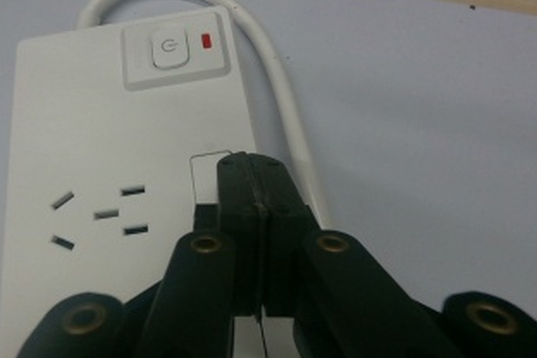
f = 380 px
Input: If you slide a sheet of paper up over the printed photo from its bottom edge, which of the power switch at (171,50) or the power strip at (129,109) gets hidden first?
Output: the power strip
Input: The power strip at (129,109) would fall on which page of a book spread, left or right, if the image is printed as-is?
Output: left
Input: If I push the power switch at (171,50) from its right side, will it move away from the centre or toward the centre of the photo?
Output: away from the centre
